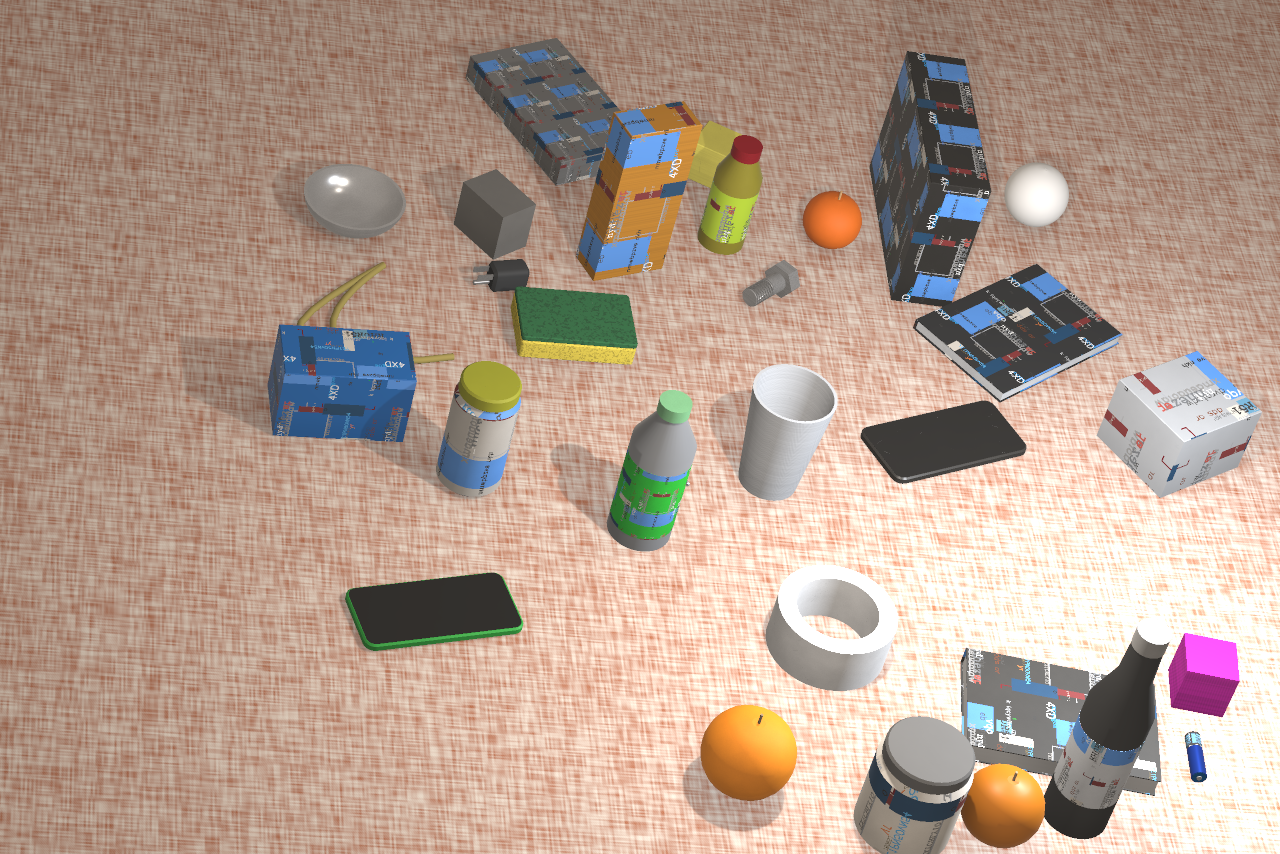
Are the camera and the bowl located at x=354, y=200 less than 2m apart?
no
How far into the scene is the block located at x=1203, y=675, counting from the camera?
3.20m
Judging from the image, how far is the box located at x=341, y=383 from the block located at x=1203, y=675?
0.82m
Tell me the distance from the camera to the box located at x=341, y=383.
3.21m
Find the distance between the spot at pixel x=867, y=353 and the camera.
3.51m
